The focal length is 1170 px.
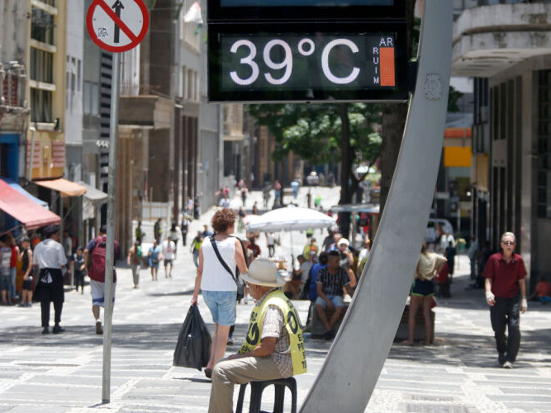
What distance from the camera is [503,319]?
13.7m

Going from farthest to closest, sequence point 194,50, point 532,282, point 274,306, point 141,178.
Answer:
point 194,50 > point 141,178 > point 532,282 > point 274,306

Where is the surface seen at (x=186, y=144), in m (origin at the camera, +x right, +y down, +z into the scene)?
(-5.40, -3.73, 71.14)

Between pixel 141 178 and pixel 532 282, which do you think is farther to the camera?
pixel 141 178

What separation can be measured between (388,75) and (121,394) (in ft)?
12.5

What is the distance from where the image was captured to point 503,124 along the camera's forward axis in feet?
119

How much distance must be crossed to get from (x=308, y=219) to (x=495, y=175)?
1155 centimetres

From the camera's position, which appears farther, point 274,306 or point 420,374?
point 420,374

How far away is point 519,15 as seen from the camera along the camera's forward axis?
2636 cm

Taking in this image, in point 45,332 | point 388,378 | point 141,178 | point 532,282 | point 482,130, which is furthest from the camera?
point 141,178

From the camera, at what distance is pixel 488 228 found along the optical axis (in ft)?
129

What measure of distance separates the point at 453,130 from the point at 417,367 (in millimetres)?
35268

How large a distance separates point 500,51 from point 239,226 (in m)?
36.1

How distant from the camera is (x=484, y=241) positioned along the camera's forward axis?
127 ft

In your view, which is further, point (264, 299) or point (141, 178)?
point (141, 178)

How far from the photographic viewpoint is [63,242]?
36.7m

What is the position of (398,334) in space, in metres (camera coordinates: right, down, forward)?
(1.71, 1.78, 16.31)

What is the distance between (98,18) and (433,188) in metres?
3.01

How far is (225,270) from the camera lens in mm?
10860

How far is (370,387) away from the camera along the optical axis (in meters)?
8.23

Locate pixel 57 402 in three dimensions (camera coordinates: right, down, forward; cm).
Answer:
(-175, 158, 945)

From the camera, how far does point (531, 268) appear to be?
97.5 ft

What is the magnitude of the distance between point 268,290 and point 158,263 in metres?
32.3
